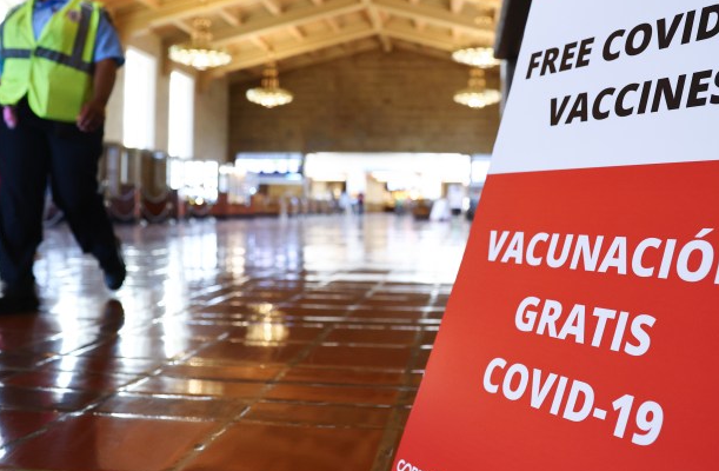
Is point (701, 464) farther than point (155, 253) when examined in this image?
No

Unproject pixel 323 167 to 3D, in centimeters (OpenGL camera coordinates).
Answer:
(-143, 271, -2860)

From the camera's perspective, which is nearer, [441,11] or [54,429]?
[54,429]

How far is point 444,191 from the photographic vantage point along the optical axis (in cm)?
2730

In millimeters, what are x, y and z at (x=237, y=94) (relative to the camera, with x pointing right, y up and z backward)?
(-4232, 4902, -25135)

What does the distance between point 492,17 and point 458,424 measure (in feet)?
52.9

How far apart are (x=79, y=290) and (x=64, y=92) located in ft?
3.13

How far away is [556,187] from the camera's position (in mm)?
826

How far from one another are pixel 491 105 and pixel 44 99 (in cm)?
2342

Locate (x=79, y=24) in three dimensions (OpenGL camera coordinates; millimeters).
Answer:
(-885, 671, -2325)

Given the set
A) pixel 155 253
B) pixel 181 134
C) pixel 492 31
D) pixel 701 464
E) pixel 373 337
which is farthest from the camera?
pixel 181 134

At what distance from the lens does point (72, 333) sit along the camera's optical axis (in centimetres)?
197

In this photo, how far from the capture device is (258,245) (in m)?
6.31

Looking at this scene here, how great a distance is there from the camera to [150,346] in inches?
70.9

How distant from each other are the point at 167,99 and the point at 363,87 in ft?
23.0

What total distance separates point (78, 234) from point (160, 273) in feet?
3.65

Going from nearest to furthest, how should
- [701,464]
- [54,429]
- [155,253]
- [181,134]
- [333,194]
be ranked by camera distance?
[701,464] < [54,429] < [155,253] < [181,134] < [333,194]

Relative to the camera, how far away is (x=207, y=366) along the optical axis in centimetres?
157

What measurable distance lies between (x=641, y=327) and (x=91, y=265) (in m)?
3.88

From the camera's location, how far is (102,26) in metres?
2.40

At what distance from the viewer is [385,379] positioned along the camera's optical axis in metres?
1.46

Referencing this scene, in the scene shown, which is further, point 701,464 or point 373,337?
point 373,337

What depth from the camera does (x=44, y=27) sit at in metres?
2.27
